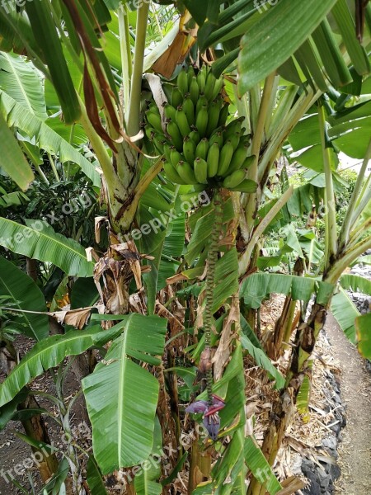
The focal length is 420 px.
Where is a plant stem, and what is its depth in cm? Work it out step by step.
Location: (210, 285)
Opposite edges: (208, 403), (217, 191)
Span in pixels = √((217 - 208)² + (403 - 191)²) = 212 px
Actual span ≈ 70.1 cm
Depth = focal length · actual span / span in pixels = 420 · 70.1 / 212 = 138.9 cm
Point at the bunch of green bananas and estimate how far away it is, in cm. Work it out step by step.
Location: (200, 134)
Opposite edges: (177, 77), (232, 190)
Span in pixels = √((232 - 177)² + (190 - 77)²) = 126 px
Actual span ≈ 41.0 cm
Depth = focal length · actual span / span in pixels = 420 · 41.0 / 126 = 136.7 cm
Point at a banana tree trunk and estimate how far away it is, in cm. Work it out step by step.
Location: (292, 388)
Opposite edges: (254, 493), (320, 304)
Span in pixels = √((320 - 254)² + (493 - 304)²) = 200 px
Actual span ≈ 107.1 cm
Depth = focal length · actual span / span in pixels = 420 · 107.1 / 200 = 224.9 cm
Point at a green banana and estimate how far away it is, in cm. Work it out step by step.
Location: (213, 116)
Opposite edges: (208, 135), (217, 100)
Span in pixels = √((217 - 208)² + (135 - 100)²) = 36 px
Actual span ≈ 12.0 cm
Depth = focal length · actual span / span in pixels = 420 · 12.0 / 36 = 140.0 cm
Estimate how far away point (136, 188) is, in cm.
166.2
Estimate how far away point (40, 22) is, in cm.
106.0
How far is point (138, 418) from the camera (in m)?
1.410
